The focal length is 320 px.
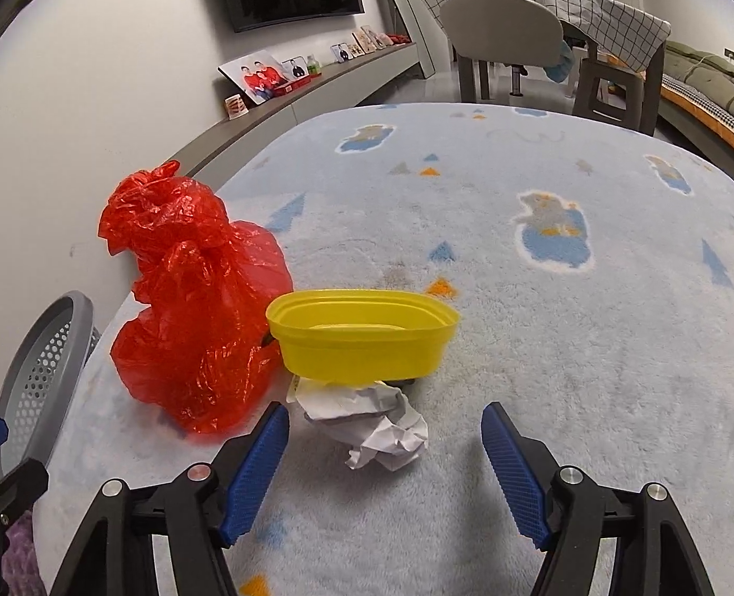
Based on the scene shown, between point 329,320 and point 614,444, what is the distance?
13.3 cm

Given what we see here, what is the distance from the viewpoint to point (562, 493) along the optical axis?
0.058 m

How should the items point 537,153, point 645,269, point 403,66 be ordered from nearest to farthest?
point 645,269
point 537,153
point 403,66

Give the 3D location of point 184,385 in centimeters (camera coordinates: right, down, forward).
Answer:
(-9.2, 4.1, 13.9)

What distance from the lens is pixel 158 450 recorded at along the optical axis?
0.138 m

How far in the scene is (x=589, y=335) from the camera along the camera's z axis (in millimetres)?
132

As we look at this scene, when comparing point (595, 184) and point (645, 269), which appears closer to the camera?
point (645, 269)

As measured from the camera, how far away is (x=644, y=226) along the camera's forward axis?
0.173 meters

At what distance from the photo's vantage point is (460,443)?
0.116 metres

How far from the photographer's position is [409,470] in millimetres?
113

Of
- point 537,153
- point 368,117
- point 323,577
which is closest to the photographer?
point 323,577

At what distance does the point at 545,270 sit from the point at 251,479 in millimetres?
175

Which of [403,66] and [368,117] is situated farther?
[403,66]

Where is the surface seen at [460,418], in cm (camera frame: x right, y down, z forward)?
(3.9, 4.9, 12.3)

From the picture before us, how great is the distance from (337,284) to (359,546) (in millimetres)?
138

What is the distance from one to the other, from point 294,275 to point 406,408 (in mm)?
124

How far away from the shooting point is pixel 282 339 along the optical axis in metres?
0.104

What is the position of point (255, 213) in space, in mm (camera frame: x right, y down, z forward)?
(-99, -77, 272)

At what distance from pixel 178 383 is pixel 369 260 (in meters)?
0.130

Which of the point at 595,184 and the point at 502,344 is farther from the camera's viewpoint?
the point at 595,184

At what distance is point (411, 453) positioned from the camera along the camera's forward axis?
0.105 metres

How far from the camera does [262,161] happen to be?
14.30 inches

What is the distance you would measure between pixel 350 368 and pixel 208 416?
0.088 meters
